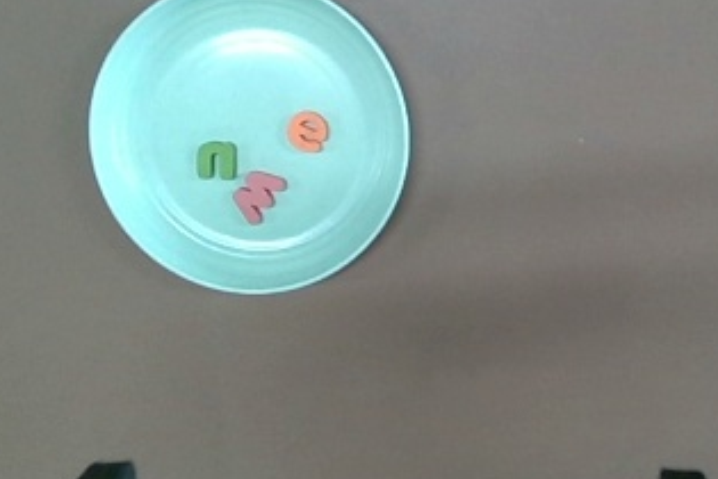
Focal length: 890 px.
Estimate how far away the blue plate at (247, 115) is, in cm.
55.2
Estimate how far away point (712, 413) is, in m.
0.597
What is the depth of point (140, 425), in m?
0.603
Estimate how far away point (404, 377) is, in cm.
59.5
